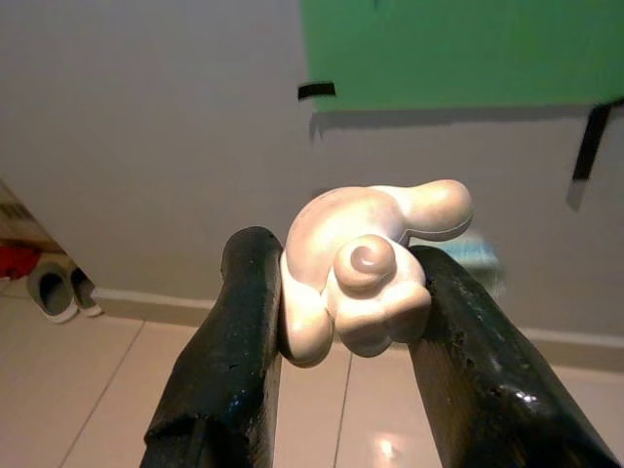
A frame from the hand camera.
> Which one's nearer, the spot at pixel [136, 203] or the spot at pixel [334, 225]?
It looks like the spot at pixel [334, 225] is nearer.
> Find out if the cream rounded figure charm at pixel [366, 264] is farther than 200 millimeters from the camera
No
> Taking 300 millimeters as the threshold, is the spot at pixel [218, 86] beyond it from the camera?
Yes
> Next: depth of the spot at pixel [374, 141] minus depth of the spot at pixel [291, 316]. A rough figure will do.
The gap is 461 millimeters.
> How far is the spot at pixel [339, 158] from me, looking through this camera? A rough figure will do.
Estimated at 574 millimeters.
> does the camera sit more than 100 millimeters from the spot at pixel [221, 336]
No
